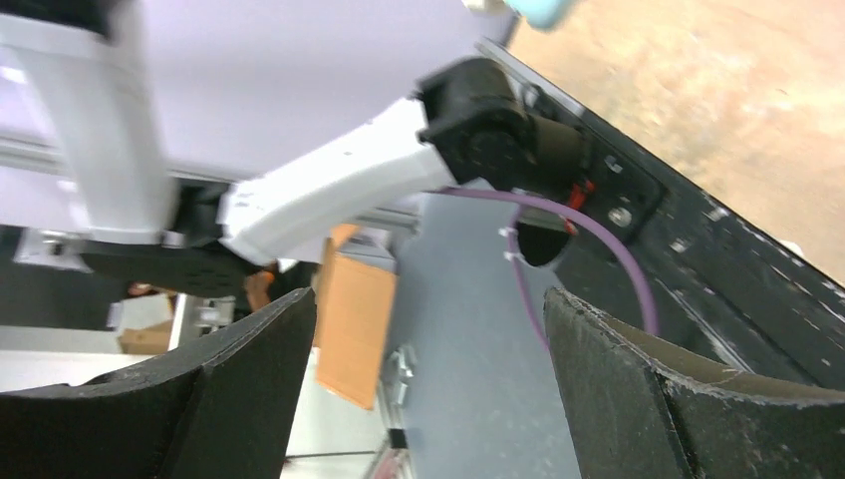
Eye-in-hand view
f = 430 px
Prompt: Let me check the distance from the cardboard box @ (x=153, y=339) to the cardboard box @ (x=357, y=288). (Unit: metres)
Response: 2.59 meters

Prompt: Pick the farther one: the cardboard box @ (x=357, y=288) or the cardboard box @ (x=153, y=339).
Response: the cardboard box @ (x=153, y=339)

